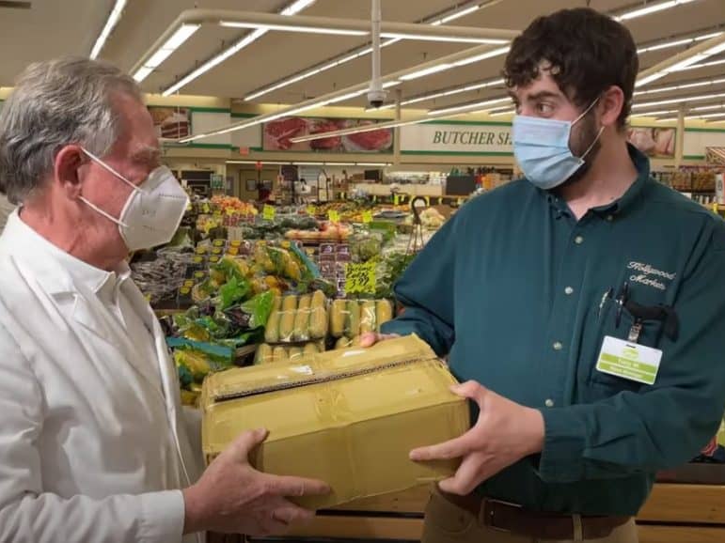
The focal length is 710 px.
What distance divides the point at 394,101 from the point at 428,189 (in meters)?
9.10

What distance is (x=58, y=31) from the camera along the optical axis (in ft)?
41.5

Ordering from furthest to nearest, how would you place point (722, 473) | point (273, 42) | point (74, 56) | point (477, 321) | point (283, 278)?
point (273, 42) > point (283, 278) > point (722, 473) > point (477, 321) > point (74, 56)

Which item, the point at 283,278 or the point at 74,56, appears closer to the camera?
the point at 74,56

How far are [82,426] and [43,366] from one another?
0.44ft

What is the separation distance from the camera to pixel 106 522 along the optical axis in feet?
4.00

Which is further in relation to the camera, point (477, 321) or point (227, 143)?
point (227, 143)

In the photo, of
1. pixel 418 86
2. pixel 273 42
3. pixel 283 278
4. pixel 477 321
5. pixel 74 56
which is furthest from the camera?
pixel 418 86

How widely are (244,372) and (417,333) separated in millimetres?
519

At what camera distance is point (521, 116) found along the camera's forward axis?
5.66ft

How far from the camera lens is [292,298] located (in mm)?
3514

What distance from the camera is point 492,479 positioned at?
1.71 m

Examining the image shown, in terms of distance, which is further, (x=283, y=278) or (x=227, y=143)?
(x=227, y=143)

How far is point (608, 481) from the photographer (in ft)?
5.32

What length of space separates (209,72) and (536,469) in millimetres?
17056

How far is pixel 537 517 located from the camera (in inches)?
66.0

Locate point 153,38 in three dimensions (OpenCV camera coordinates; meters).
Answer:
(-3.96, -4.44, 13.19)

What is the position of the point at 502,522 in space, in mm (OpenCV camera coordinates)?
(332, 599, 1710)

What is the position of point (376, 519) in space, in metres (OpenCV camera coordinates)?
(0.05, 0.96, 2.74)

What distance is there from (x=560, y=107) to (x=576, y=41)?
15 centimetres

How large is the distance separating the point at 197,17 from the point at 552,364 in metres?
6.48

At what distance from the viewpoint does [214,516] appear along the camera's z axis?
1302 millimetres

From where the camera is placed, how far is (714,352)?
4.78 feet
